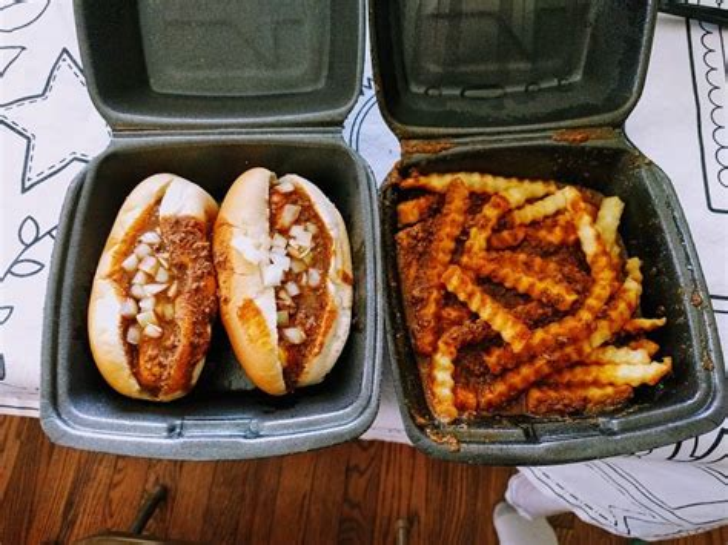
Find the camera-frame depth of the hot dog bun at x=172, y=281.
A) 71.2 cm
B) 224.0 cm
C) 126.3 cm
A
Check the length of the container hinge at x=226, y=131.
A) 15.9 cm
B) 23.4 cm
A
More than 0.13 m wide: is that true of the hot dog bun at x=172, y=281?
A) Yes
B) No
B
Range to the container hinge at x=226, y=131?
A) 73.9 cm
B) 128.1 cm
A
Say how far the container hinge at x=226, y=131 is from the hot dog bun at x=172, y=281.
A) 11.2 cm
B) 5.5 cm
A
